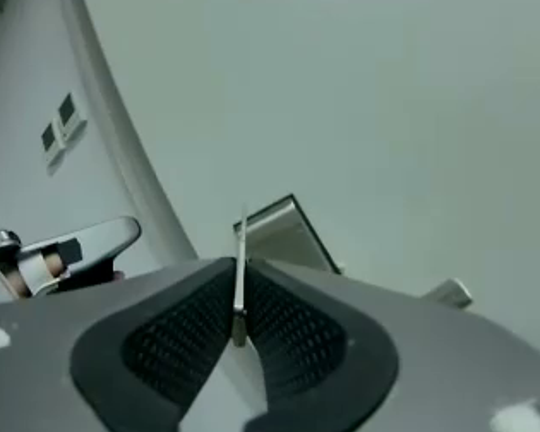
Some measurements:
Along the viewing direction, how far away is the plate at (x=290, y=232)? Use m. Round it.
0.23
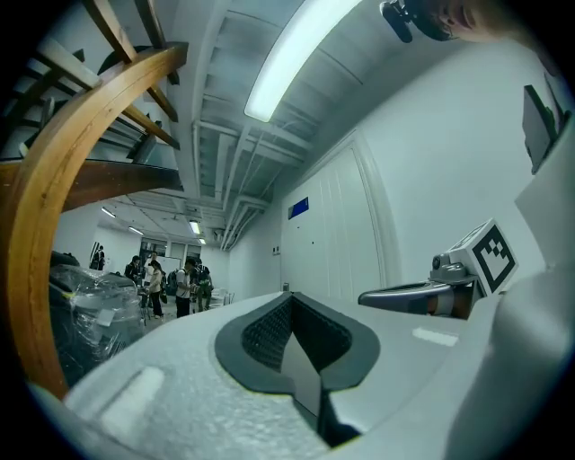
Along the viewing direction, how far away is the spot at pixel (x=283, y=220)? Use m. Round it.
1.34
